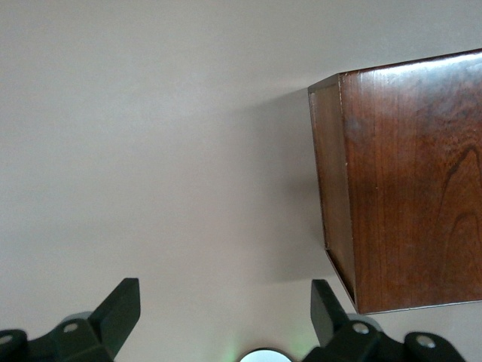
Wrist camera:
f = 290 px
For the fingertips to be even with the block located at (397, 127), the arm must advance 0.215 m.
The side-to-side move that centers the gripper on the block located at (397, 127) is 0.205 m to the right.
